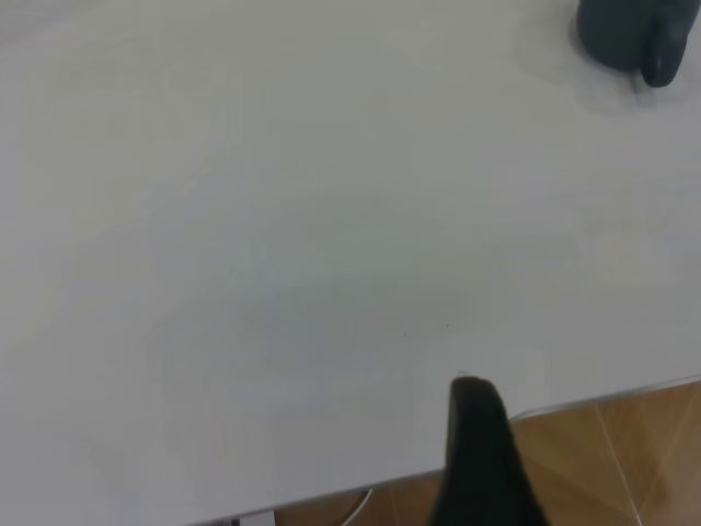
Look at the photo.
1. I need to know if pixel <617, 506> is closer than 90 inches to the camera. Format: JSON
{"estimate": true}
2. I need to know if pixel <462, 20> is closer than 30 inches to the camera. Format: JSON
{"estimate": true}
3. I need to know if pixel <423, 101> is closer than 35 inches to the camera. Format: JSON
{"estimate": true}
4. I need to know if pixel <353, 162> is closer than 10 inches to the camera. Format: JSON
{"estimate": false}
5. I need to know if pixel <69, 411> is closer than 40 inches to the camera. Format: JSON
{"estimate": true}
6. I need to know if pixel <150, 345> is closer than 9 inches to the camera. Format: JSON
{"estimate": false}
